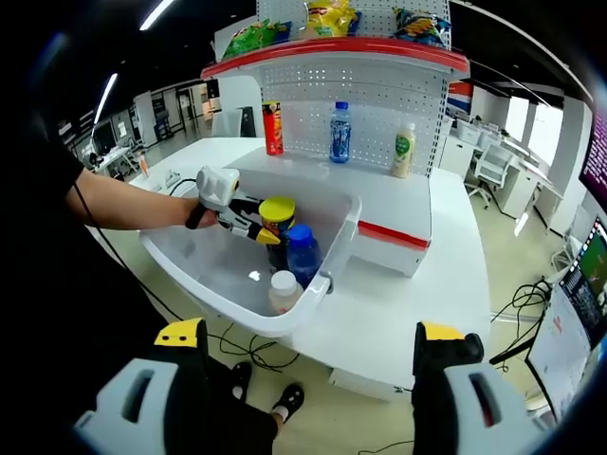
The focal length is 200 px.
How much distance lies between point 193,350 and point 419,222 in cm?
46.6

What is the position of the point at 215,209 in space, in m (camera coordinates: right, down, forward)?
(-0.180, -0.035, 0.342)

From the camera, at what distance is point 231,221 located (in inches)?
13.90

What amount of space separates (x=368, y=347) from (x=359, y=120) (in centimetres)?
67.2

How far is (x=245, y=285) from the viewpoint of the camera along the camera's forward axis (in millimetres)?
488

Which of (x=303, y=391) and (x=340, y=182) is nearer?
(x=340, y=182)

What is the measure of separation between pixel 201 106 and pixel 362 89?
287.89 inches

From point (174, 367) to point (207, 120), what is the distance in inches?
273.82

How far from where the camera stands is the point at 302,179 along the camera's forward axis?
1.426ft

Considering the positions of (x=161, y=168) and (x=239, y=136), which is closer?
(x=161, y=168)

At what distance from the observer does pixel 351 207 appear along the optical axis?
0.350 metres

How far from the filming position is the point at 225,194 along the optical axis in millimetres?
328

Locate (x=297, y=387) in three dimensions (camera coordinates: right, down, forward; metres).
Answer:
(-0.079, 0.840, 0.805)

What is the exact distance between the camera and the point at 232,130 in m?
1.671

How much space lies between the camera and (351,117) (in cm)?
60.9

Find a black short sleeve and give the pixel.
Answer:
(38, 180)

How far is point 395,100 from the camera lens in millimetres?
505
